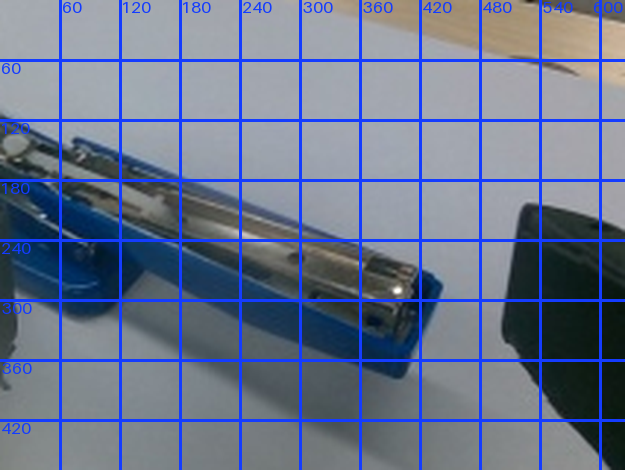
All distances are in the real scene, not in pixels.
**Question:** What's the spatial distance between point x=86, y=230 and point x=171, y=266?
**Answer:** Around 3 cm

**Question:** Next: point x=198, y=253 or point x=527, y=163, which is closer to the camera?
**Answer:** Point x=198, y=253

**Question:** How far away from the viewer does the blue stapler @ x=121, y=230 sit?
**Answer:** Around 16 cm

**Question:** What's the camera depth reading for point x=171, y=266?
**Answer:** Around 16 cm

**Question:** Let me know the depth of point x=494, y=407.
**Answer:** Around 17 cm

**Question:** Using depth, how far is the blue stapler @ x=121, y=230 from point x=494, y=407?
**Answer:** Around 11 cm

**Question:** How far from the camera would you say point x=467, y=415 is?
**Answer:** Around 17 cm

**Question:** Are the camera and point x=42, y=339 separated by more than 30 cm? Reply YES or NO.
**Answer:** NO

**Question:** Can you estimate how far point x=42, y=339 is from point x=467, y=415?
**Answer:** Around 11 cm

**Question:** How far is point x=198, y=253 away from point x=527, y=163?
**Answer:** Around 14 cm

